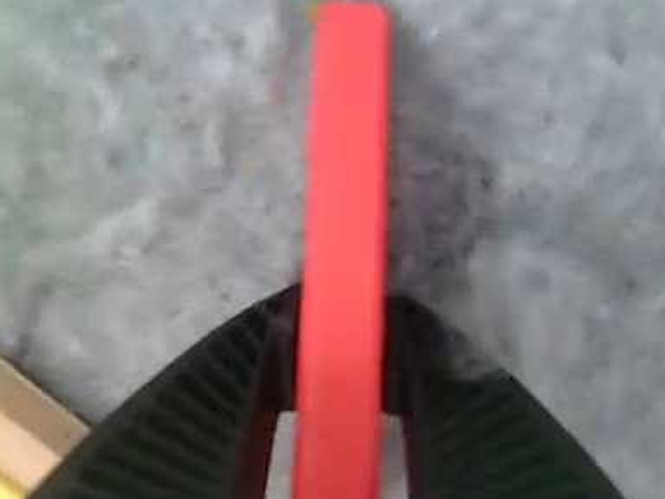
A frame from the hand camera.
Query: Which is the far one, the spot at (116, 356) or the spot at (177, 35)?
Result: the spot at (116, 356)
Query: Range to the spot at (620, 428)? In mm, please. A rough figure will do.
Result: 139 mm
Query: From the camera's point of view, is the spot at (555, 394) more than 300 mm away? Reply YES or NO.
Result: NO
Query: For this image, determine the depth of the spot at (241, 207). In mm, please. A rough figure will do.
Result: 121 mm
Query: Depth of the spot at (139, 321) from the viewer? In mm, please. A rough figure will do.
Result: 131 mm
